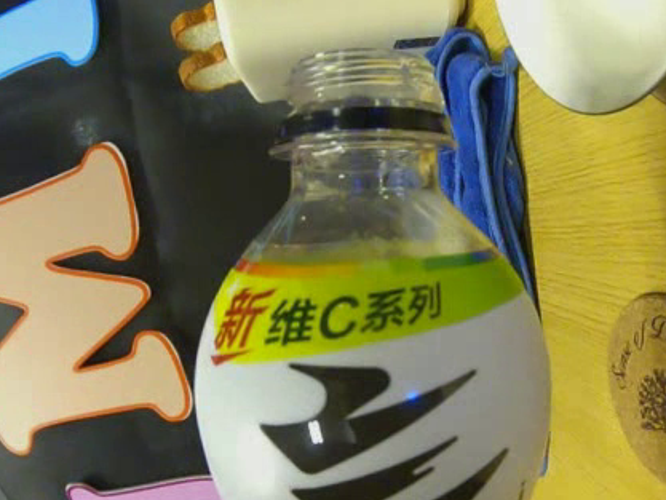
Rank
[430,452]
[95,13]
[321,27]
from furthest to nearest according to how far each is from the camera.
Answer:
[95,13]
[321,27]
[430,452]

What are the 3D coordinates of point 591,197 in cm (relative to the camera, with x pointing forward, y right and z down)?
(25.4, 14.1, -3.6)

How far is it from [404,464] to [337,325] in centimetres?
2.3

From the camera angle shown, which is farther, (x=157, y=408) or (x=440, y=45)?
(x=157, y=408)

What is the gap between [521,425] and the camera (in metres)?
0.07

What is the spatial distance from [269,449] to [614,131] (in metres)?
0.23

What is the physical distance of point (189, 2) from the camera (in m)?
0.58

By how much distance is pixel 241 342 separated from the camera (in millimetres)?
73

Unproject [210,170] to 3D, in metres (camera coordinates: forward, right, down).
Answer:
(0.626, -0.156, -0.115)

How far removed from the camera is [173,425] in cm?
63.1

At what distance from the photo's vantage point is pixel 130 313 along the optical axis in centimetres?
61.6

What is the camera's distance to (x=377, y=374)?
64mm

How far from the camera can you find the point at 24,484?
0.63 metres

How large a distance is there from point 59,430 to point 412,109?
2.434 feet

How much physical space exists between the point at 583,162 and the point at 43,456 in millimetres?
789

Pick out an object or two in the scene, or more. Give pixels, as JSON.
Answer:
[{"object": "white-labelled water bottle", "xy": [374, 419]}]

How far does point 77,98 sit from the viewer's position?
602mm

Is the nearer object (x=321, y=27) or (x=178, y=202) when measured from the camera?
(x=321, y=27)
